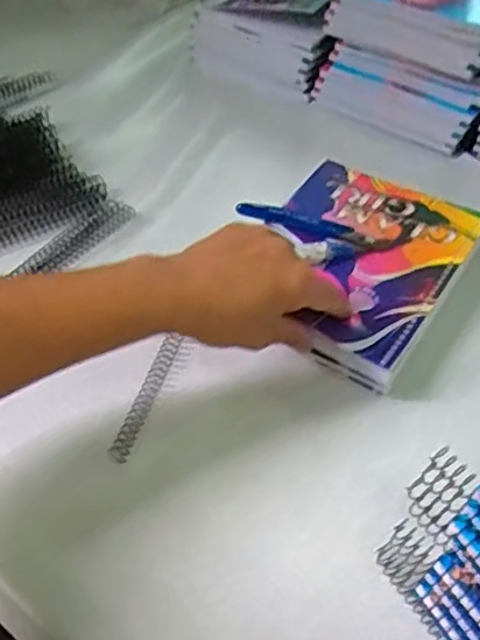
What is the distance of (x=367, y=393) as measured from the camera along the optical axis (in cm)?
45.8

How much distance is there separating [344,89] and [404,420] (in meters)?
0.379

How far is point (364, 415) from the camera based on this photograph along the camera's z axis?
44.9 cm

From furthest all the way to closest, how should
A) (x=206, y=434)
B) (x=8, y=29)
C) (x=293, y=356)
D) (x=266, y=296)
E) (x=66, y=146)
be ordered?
(x=8, y=29) → (x=66, y=146) → (x=293, y=356) → (x=206, y=434) → (x=266, y=296)

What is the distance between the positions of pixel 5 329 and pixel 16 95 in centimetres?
46.5

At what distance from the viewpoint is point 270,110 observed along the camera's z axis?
2.378 feet

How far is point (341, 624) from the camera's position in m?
0.352

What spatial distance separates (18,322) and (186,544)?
162 millimetres

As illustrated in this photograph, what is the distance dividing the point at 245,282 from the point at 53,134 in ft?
1.156

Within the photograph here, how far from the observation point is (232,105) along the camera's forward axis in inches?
28.73

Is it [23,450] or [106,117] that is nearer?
[23,450]

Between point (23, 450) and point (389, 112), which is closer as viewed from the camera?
point (23, 450)

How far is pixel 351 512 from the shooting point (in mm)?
400

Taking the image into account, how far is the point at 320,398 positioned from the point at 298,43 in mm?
402

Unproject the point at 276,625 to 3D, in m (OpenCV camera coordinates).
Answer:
(0.020, 0.166, 0.350)

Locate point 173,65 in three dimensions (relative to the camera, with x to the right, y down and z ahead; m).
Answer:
(-0.075, -0.276, 0.753)

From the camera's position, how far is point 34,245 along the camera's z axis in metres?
0.541

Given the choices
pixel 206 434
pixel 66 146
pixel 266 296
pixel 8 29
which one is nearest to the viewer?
pixel 266 296

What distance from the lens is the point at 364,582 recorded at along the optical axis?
14.55 inches

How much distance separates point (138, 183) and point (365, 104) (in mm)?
239

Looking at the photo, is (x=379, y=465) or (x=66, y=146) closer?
(x=379, y=465)

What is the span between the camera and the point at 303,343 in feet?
1.475

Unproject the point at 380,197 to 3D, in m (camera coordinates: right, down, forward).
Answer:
(0.114, -0.098, 0.570)
